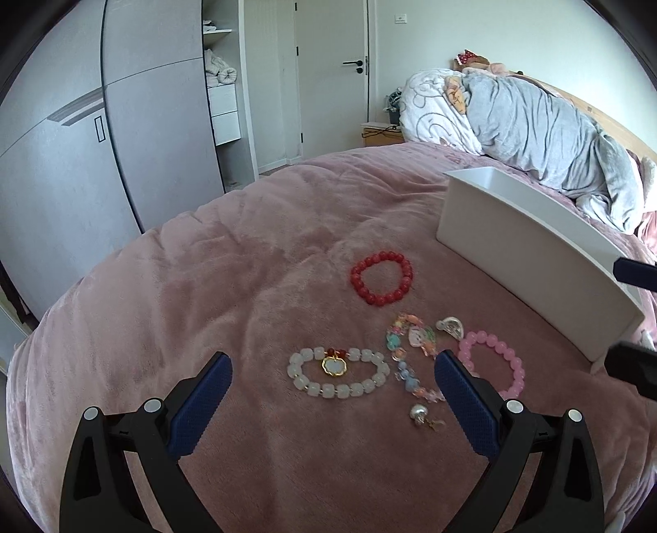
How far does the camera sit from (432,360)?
0.192 metres

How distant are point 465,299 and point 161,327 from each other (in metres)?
0.306

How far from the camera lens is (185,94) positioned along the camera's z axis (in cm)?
91.1

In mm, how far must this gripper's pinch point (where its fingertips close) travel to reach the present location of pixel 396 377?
82

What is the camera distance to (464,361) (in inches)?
7.45

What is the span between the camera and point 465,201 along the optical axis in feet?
0.826

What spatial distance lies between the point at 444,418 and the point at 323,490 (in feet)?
0.332

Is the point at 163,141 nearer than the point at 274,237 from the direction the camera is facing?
No

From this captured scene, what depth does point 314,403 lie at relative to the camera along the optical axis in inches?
6.34

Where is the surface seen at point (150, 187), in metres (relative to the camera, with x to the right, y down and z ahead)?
(-0.989, -0.526, 1.045)

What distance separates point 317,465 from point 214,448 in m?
0.068

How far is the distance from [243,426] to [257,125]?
94.22 inches

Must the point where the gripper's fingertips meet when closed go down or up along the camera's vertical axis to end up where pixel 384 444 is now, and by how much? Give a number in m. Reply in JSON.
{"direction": "down", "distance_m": 0.072}

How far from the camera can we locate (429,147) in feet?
2.290

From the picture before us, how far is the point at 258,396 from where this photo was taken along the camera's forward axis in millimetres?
162

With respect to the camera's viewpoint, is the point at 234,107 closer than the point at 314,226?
No

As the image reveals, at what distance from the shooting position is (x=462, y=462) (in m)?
0.127

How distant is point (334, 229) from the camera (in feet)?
1.062

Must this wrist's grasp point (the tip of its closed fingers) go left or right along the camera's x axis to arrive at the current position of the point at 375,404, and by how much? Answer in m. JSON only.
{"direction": "right", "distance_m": 0.032}

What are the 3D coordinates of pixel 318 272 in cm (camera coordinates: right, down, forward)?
(-1.3, -1.1, 25.6)

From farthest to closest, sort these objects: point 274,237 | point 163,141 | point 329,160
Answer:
point 163,141, point 329,160, point 274,237

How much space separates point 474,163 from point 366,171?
0.518 m

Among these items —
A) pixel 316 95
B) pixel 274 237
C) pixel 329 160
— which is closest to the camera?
pixel 274 237

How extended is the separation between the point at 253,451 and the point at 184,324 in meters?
0.134

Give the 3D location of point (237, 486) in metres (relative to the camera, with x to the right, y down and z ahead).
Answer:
(-0.058, 0.126, 0.110)

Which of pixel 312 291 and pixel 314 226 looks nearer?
pixel 312 291

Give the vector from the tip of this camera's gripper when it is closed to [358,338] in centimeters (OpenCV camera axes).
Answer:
(2.3, 1.2, 7.7)
